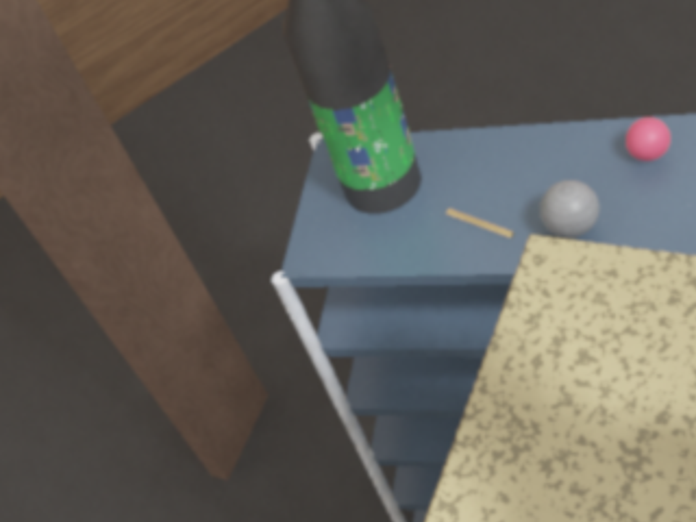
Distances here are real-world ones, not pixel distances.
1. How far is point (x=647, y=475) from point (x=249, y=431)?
1.26 meters
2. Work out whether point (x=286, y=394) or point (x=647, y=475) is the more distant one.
Point (x=286, y=394)
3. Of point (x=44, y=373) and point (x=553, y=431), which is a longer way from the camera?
Point (x=44, y=373)
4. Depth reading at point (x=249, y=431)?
1.85 meters
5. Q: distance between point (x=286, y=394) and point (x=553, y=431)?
1.24 meters
